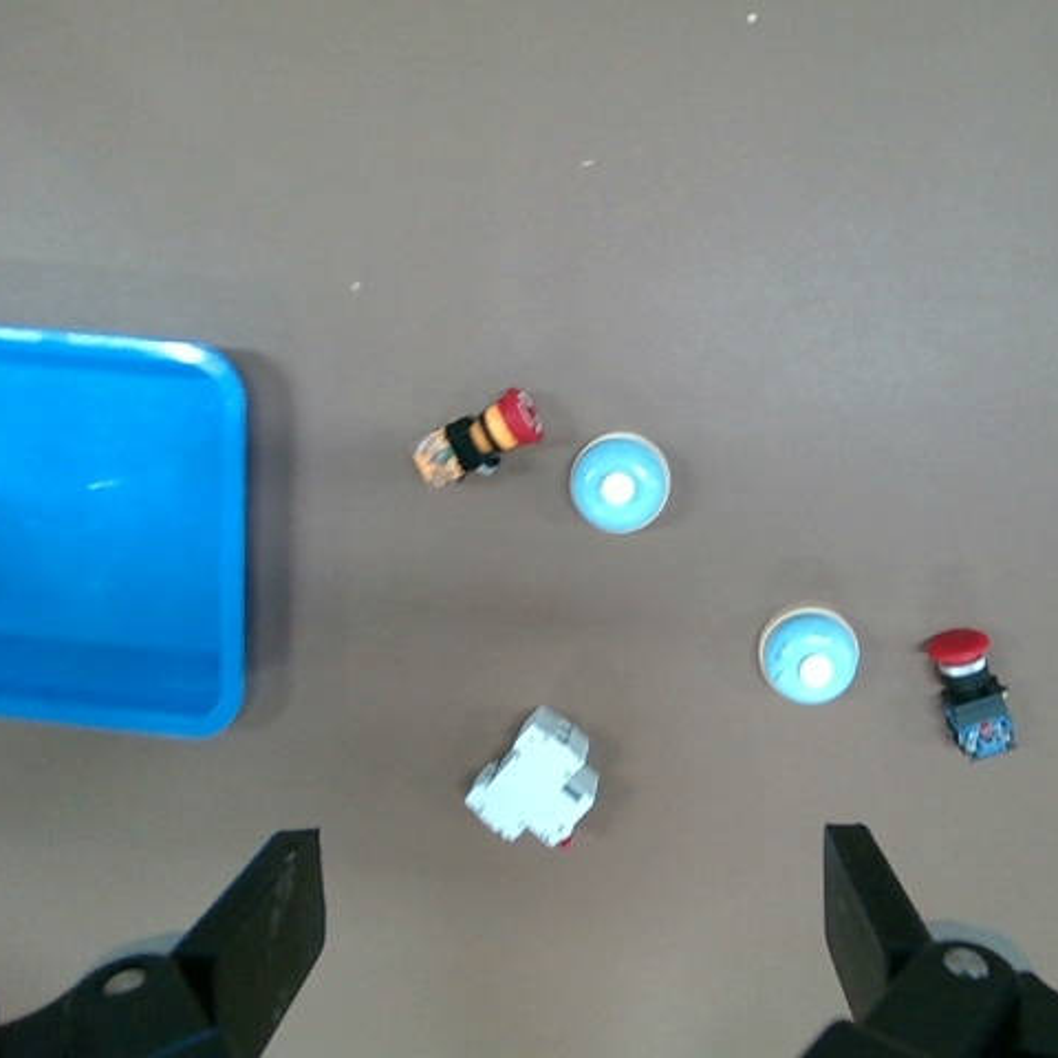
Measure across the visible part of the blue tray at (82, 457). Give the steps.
Actual size ≈ 26.0 cm
Edge pixels: (82, 336), (82, 724)
Size in pixels = 724 - 336 = 388 px
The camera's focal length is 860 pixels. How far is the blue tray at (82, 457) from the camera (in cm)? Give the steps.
Distance from the camera = focal length * actual size / size in pixels = 860 * 26.0 / 388 = 57.6 cm
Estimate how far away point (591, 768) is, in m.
0.59
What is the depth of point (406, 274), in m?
0.54
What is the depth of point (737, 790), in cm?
58.7
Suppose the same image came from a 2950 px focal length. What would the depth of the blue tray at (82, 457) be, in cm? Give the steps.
Distance from the camera = focal length * actual size / size in pixels = 2950 * 26.0 / 388 = 197.7 cm
